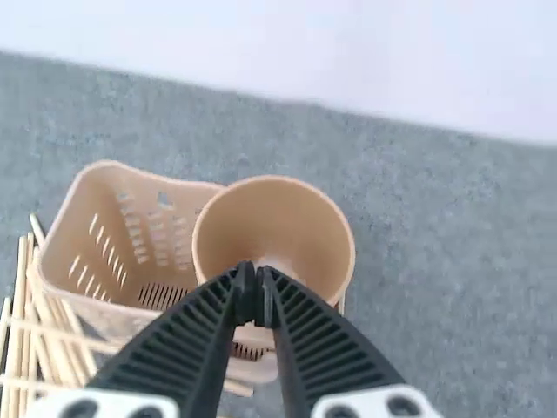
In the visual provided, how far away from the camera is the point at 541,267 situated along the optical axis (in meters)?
0.434

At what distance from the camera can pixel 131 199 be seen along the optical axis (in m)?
0.234

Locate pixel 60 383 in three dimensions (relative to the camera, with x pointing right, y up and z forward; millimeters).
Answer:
(-168, -129, 291)

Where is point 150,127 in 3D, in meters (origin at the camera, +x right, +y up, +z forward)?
(-0.147, 0.088, 0.421)

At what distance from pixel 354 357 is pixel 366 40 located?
1.307 feet

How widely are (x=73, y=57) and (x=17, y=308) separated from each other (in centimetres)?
27.9

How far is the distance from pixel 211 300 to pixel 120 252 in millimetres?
188

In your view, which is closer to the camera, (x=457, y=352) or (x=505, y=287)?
(x=457, y=352)

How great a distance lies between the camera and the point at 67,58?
439mm

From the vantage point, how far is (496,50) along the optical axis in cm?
42.4

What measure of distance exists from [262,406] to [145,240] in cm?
16.1

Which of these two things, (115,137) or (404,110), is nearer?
(115,137)

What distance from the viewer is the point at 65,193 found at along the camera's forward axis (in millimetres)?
368

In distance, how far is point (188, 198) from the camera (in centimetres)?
22.7

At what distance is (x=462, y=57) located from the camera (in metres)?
0.432

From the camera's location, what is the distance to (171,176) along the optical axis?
0.398m

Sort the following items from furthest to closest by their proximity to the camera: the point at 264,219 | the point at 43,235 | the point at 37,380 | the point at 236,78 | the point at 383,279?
the point at 236,78 → the point at 383,279 → the point at 43,235 → the point at 37,380 → the point at 264,219

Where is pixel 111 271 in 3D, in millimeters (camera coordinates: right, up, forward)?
(-119, -42, 268)

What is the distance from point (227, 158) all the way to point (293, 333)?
1.117 feet

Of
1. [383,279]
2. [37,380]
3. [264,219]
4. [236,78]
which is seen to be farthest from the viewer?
[236,78]

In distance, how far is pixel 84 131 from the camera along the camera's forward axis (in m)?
0.404

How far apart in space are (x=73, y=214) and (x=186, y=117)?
0.257m

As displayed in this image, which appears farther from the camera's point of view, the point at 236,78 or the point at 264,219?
the point at 236,78
